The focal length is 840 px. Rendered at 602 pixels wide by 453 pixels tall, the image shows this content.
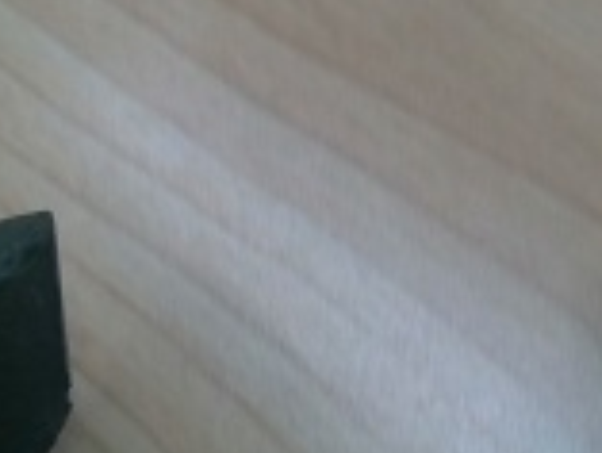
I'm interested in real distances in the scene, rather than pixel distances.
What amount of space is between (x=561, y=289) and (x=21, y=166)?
78 mm

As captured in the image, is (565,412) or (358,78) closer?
(565,412)

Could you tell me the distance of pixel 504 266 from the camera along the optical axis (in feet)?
0.366

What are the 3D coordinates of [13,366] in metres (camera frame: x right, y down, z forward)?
(-0.027, 0.013, 0.079)

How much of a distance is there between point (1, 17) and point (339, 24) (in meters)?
0.054

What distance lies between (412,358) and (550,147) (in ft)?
0.123

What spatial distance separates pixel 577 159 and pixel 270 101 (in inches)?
1.79

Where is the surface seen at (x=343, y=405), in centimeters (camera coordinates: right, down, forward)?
(0.5, 2.2, 10.5)

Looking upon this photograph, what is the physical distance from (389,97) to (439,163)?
0.013 m

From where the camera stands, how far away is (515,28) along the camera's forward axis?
0.128 m

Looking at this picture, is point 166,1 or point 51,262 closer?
point 51,262

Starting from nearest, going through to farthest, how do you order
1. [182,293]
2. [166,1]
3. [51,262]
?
[51,262] → [182,293] → [166,1]

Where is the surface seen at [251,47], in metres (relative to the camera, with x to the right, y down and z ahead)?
(-0.008, -0.028, 0.129)

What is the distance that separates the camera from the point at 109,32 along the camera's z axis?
13.2 cm

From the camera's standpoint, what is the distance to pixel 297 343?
109 mm

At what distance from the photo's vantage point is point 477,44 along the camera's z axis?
12.7 centimetres

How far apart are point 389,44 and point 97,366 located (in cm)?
6.4

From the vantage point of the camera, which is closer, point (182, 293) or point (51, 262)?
point (51, 262)

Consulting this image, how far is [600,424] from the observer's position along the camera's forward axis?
102 mm

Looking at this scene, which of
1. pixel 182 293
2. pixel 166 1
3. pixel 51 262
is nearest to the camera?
pixel 51 262

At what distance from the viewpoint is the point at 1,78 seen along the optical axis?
0.129 metres

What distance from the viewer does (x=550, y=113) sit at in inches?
4.77

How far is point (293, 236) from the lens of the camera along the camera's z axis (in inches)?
4.53
